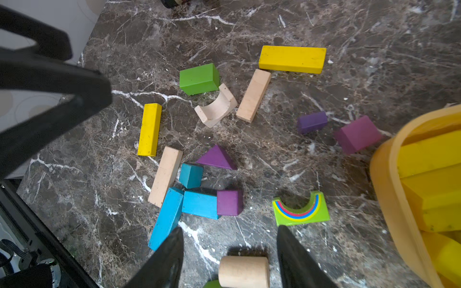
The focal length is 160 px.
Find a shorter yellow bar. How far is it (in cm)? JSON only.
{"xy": [149, 129], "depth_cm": 28.9}
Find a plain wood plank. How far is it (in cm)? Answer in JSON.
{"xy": [165, 177], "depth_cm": 26.3}
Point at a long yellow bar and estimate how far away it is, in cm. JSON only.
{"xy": [292, 59], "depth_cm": 23.5}
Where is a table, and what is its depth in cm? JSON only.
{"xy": [374, 37], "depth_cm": 22.3}
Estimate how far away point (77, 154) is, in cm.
35.5
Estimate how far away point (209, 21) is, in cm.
31.3
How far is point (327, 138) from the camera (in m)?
0.218
